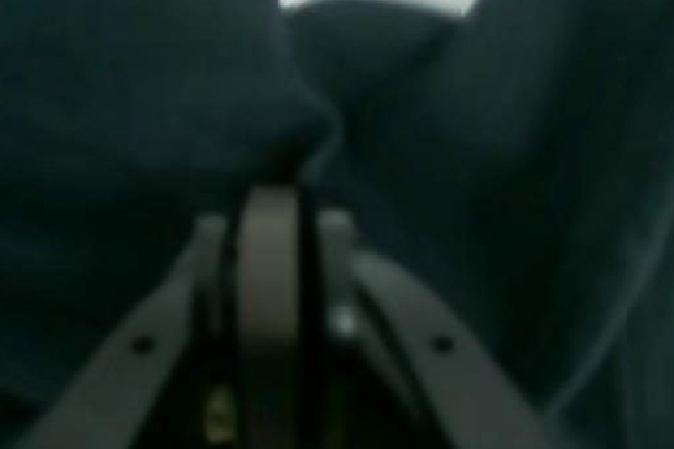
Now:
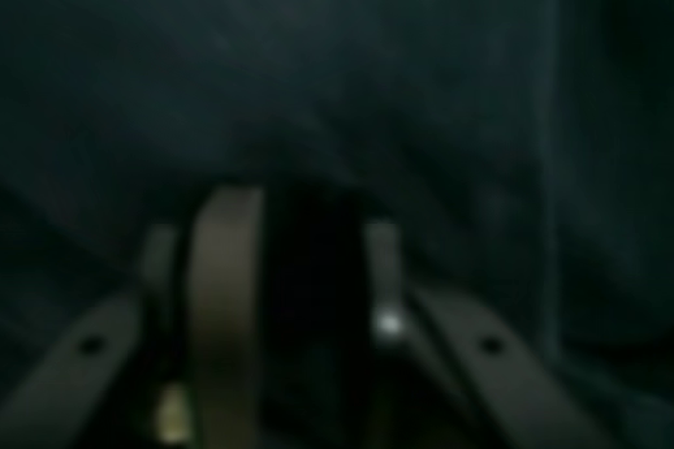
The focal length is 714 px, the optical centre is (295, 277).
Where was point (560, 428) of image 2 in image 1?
on the gripper
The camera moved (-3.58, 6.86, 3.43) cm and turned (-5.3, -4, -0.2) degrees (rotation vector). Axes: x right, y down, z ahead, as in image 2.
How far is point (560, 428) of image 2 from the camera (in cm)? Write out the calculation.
In image 1: it moves with the camera, so can't triangulate
Depth ~ 7.0 cm
